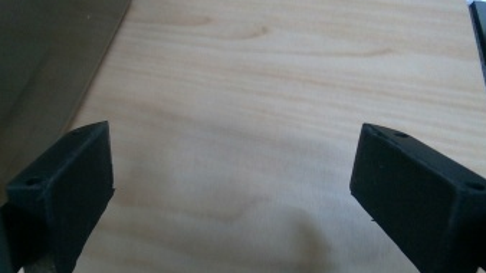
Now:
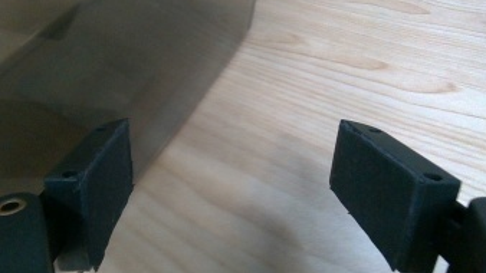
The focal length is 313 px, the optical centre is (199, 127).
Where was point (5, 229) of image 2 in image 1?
on the gripper
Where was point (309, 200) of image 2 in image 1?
[130, 155]
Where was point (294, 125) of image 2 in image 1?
[120, 89]
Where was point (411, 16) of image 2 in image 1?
out of view
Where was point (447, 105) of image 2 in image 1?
[260, 47]
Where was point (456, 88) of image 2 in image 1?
[269, 30]
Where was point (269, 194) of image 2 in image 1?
hidden
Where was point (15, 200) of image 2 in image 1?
on the gripper
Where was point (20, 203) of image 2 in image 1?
on the gripper
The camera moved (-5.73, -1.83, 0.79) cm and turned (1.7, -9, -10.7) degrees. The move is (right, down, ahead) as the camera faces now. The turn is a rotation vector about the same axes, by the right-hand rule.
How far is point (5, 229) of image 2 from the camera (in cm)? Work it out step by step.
Match in image 1: it moves with the camera, so can't triangulate
Depth by eye ~ 5.8 cm
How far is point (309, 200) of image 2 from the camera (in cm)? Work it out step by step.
Match in image 1: (130, 155)
Lens distortion: small
Without the rotation = (130, 155) rotated by (-1.7, 9, 10.7) degrees = (175, 155)
Disparity in x = 175 - 309 = -134 px
Pixels from centre = 175 - 199 = -24 px
Depth = (focal length * move right - pixels from centre * move ahead) / disparity = (313 * (-5.73) - (-24) * 0.79) / (-134) = (-1793.49 - (-18.96)) / (-134) = -1774.53 / (-134) = 13.2 cm
